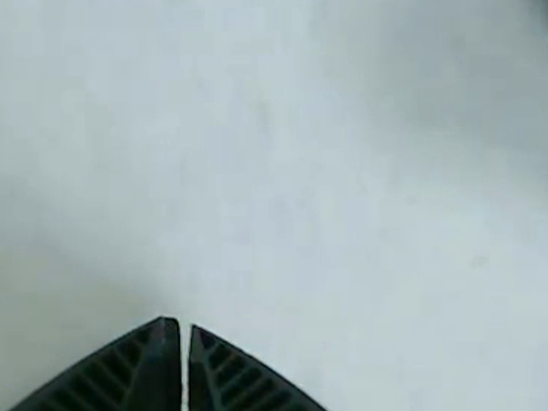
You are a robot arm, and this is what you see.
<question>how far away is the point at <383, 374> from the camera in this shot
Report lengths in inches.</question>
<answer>5.5 inches</answer>
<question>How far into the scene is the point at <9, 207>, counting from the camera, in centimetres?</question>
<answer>13.6 centimetres</answer>
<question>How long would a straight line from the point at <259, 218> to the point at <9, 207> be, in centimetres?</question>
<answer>5.2 centimetres</answer>
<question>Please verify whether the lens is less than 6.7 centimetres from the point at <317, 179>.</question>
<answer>no</answer>
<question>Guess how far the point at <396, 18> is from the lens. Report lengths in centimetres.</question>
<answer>15.3 centimetres</answer>
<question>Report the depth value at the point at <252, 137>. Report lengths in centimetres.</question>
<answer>14.5 centimetres</answer>
